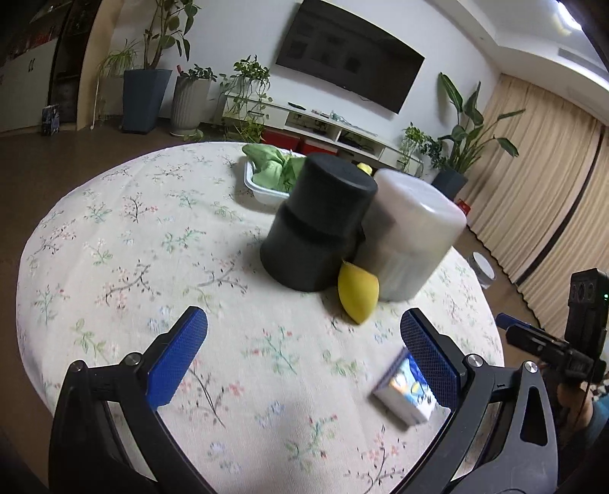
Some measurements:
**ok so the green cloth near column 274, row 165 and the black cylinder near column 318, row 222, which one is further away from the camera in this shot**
The green cloth.

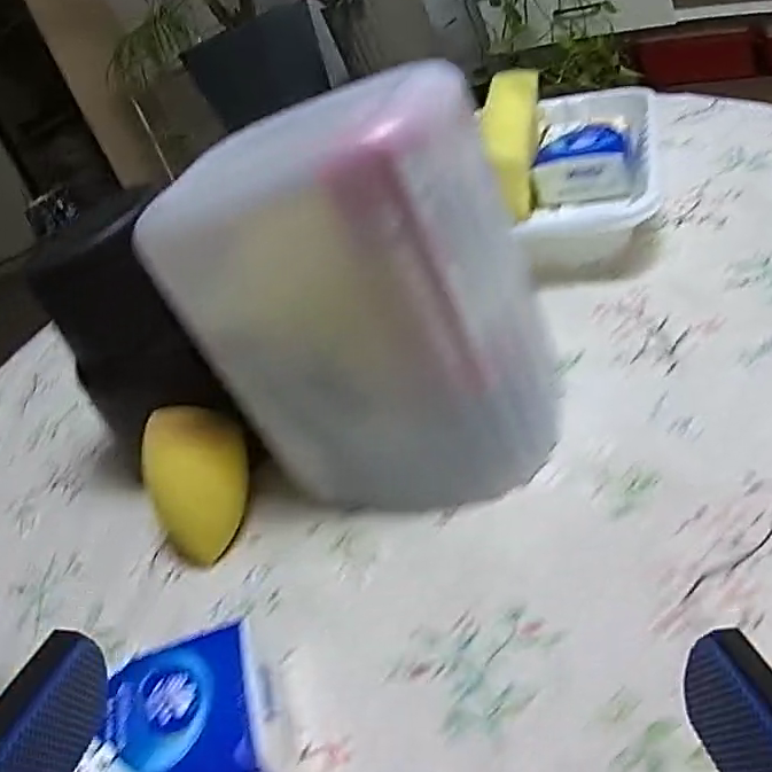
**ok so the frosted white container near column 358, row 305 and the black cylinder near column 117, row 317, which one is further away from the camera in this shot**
The black cylinder.

